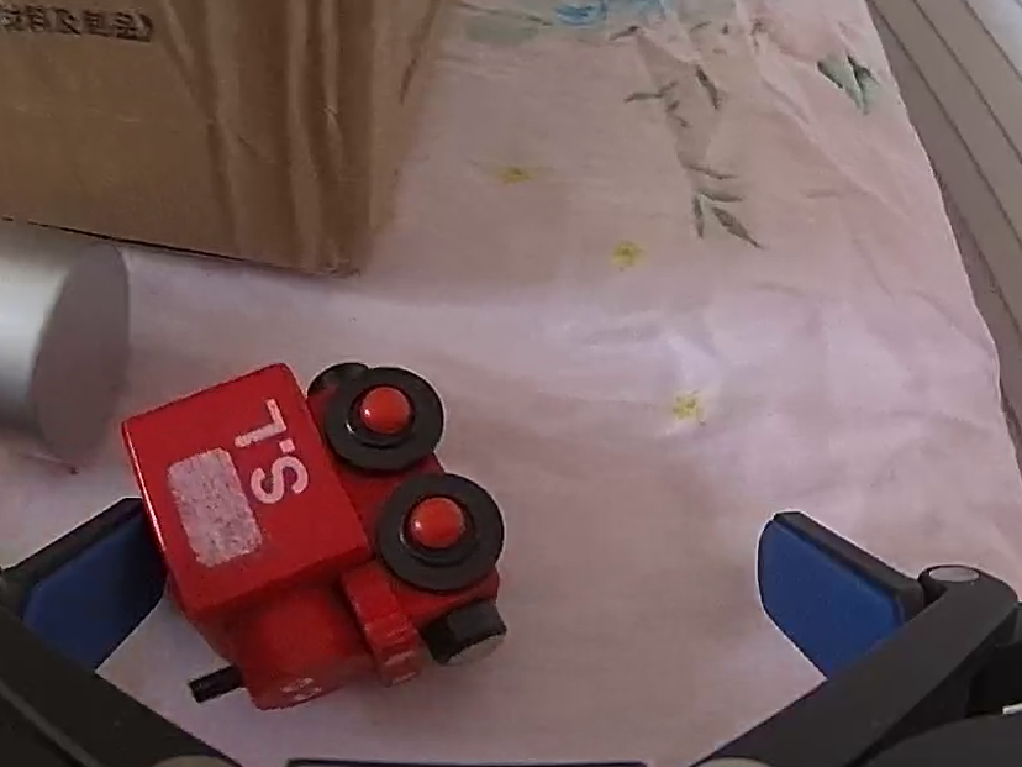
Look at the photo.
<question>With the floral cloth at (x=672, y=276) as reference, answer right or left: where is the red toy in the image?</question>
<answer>left</answer>
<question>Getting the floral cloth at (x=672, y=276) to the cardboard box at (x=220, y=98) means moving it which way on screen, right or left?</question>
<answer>left</answer>
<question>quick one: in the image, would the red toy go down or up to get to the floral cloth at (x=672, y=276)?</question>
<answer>up</answer>
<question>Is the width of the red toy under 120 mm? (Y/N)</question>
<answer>Y.</answer>
